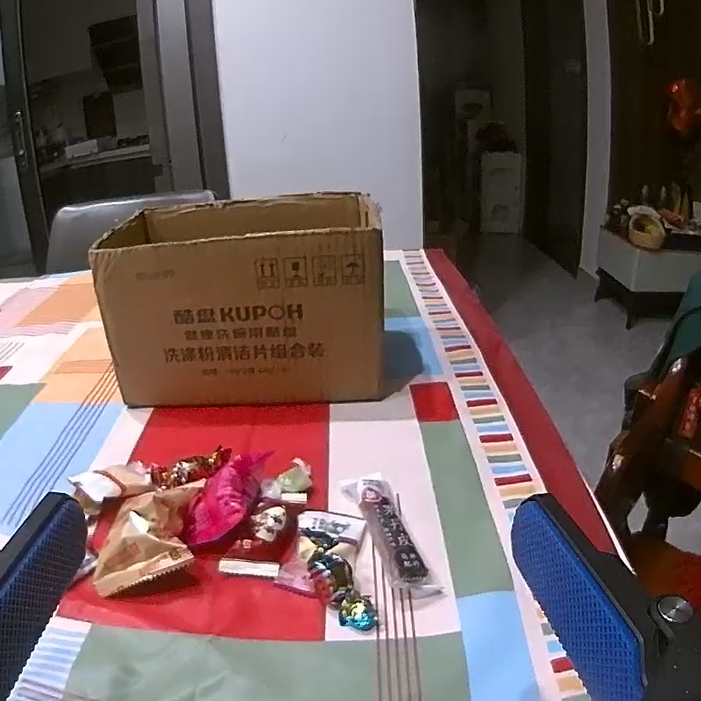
Would a 100 millimetres slot accommodate the box at (x=260, y=298) widthwise? (yes/no)

No.

how far away is the box at (x=260, y=298) from the camera in this shot
Tell me briefly.

About 398 millimetres from the camera.

